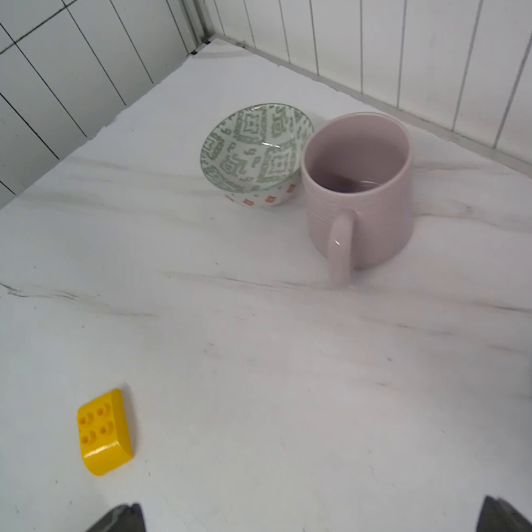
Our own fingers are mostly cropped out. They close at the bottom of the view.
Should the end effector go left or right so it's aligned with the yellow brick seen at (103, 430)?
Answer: Left.
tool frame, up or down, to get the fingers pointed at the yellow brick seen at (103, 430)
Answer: Down.
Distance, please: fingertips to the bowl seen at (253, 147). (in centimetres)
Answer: 38.4 cm.
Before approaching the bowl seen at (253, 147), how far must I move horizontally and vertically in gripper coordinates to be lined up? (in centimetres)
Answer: 6.4 cm left / 6.7 cm up.
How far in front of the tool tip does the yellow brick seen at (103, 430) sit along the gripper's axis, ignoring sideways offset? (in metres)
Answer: 0.165 m.
